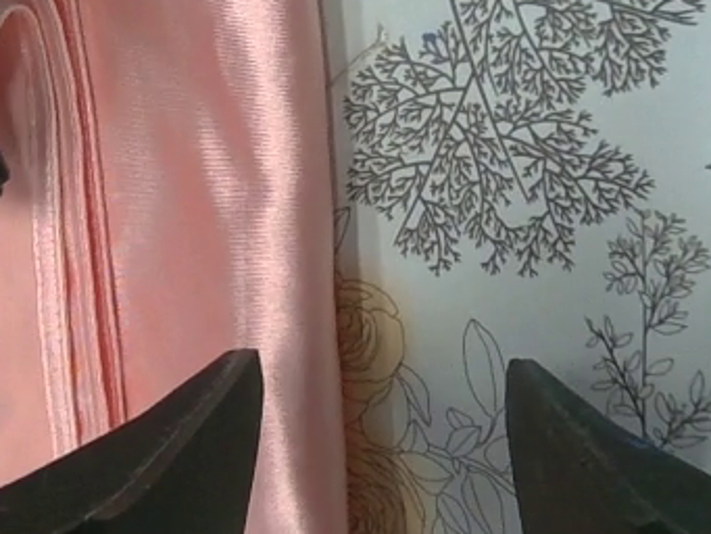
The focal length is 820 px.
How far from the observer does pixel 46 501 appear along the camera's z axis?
0.082 metres

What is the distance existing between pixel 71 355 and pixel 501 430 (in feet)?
0.339

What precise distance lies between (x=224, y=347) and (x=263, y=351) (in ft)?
0.037

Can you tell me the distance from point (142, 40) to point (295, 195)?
0.153 ft

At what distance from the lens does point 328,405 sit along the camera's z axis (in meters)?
0.174

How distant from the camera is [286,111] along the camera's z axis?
161 millimetres

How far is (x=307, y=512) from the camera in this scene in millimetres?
172

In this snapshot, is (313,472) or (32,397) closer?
(313,472)

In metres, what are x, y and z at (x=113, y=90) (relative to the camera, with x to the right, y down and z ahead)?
(-0.052, -0.038, 0.178)

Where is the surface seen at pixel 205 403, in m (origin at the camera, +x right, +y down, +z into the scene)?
(-0.021, 0.019, 0.115)

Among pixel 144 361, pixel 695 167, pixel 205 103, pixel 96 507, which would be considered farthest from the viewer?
pixel 144 361

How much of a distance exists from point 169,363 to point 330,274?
0.045 metres

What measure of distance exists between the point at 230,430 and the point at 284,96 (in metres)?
0.069

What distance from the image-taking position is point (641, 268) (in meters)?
0.150

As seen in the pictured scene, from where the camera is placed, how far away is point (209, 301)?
0.587 feet

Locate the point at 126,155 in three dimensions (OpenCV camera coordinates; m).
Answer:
(-0.050, -0.024, 0.180)

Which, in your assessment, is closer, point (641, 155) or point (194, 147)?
point (641, 155)

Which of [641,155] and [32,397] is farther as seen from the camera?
[32,397]

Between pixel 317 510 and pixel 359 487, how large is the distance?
13 millimetres

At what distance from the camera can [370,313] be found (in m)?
0.173

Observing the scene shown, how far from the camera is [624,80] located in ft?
0.473

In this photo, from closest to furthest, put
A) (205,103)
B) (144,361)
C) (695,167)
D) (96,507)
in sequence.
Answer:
(96,507) → (695,167) → (205,103) → (144,361)

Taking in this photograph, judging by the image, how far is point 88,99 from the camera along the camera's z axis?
0.591 ft
